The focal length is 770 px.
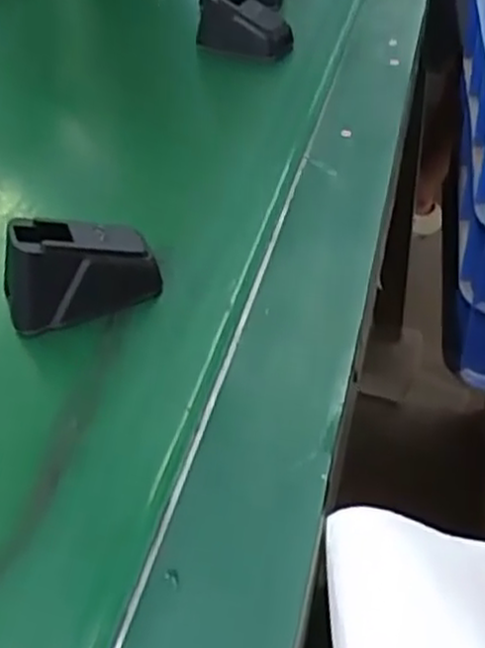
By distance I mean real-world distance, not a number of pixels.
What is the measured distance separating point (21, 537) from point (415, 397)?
101.8 cm

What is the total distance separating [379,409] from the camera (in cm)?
122.1

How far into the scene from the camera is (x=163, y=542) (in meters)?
0.270

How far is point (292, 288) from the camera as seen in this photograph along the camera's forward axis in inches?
14.18

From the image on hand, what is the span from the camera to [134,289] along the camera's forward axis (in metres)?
0.365

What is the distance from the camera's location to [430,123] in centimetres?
135.0

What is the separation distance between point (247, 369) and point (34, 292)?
0.339ft

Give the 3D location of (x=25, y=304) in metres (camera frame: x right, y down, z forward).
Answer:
(-0.096, -0.009, 0.352)

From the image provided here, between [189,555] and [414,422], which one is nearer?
[189,555]

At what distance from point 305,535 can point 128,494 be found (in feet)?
0.222

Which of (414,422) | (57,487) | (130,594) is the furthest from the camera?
(414,422)

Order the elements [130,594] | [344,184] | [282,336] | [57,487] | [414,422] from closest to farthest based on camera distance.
[130,594]
[57,487]
[282,336]
[344,184]
[414,422]

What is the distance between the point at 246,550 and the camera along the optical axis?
0.268 metres

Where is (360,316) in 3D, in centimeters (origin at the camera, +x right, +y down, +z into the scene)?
(5.4, -0.3, 34.8)

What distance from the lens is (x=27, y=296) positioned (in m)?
0.350

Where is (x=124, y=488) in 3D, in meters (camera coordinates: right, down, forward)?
(-0.043, 0.061, 0.294)

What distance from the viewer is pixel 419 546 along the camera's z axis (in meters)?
0.273

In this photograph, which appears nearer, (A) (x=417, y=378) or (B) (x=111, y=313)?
(B) (x=111, y=313)

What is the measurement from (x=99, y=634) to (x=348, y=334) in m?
0.156

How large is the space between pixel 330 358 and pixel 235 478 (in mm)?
71

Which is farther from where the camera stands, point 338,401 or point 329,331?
point 329,331

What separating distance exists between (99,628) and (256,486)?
0.068m

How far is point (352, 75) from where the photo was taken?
51.4 cm
